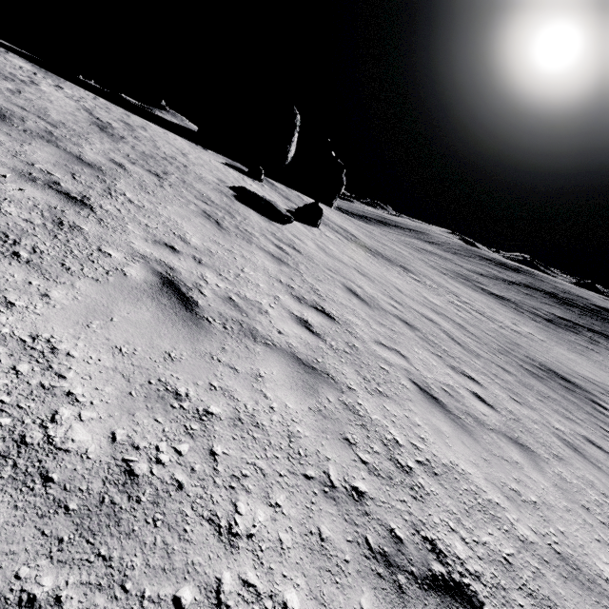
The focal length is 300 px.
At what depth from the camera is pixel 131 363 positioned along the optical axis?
2328mm

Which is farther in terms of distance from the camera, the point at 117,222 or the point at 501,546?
the point at 117,222

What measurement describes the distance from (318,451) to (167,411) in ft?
4.14

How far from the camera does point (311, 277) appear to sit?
24.8 feet

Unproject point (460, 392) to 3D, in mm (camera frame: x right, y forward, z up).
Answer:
(3018, 5906, -1707)

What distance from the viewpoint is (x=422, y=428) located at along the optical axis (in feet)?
12.8

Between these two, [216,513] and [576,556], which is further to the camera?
[576,556]

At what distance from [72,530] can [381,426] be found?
282 cm

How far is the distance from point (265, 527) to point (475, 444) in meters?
3.70

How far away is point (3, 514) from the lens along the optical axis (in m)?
1.30

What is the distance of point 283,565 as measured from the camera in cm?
169

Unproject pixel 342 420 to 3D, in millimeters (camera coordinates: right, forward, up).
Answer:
(387, 3135, -1190)

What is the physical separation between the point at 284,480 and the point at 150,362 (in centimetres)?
137

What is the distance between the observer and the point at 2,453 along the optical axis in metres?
1.47

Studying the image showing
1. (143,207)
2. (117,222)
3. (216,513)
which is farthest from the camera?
(143,207)

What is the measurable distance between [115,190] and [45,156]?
3.66 ft

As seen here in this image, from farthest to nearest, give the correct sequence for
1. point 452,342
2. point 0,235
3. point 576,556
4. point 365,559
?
point 452,342, point 576,556, point 0,235, point 365,559

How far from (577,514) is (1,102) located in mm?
12330

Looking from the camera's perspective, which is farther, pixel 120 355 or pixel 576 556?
pixel 576 556

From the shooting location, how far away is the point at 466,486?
10.8 ft

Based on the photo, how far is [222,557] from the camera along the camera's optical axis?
158 cm

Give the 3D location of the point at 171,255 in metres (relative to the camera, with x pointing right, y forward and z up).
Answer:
(-1.89, 4.34, 0.70)

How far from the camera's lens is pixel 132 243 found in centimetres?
404
